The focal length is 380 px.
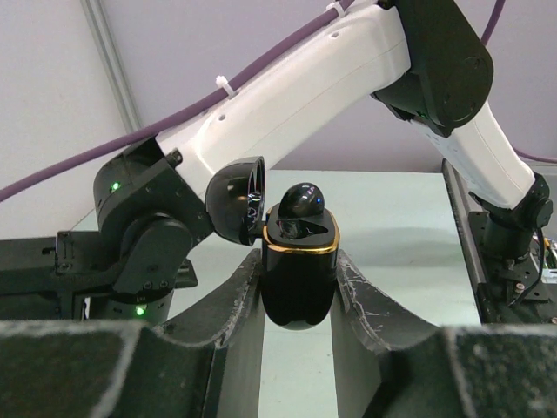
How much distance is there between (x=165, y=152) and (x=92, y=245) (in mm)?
81

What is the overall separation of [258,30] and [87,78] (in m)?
0.363

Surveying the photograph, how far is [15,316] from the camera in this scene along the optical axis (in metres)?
0.236

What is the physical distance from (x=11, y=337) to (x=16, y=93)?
76.0 cm

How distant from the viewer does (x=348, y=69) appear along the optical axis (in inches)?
9.91

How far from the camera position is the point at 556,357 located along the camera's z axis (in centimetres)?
3.0

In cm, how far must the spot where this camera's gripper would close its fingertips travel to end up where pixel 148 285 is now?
13.9

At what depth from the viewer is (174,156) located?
0.751 ft

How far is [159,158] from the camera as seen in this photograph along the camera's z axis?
24.9cm

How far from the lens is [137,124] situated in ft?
3.025

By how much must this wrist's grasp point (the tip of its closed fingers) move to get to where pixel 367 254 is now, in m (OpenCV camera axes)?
(0.132, 0.053, 0.434)

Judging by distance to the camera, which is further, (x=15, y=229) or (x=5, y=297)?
(x=15, y=229)

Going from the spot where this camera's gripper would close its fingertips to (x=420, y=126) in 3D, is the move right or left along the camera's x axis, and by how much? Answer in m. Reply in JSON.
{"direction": "right", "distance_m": 0.125}

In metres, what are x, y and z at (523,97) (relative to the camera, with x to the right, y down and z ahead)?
(0.478, -0.219, 0.693)

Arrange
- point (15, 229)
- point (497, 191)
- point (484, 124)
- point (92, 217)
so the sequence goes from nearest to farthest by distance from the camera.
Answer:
point (484, 124) → point (497, 191) → point (15, 229) → point (92, 217)

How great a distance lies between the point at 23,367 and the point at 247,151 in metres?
0.221

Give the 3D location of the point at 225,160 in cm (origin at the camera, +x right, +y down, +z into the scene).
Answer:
(-3.3, -3.1, 24.1)

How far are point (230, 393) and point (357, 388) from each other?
2.5 cm

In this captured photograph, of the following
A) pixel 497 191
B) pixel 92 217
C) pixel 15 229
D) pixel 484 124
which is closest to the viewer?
pixel 484 124

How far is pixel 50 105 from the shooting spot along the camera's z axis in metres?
0.708

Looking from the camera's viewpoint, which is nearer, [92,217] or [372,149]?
[92,217]

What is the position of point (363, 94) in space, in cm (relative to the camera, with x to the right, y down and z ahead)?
(6.1, -8.2, 26.3)

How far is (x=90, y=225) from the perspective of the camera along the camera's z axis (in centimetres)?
74.1

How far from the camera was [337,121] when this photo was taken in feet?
2.657

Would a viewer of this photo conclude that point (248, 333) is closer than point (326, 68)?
Yes

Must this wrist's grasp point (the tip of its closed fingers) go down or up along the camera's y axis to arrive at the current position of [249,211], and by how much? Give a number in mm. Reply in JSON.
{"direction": "up", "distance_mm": 19}

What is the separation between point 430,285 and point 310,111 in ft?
1.202
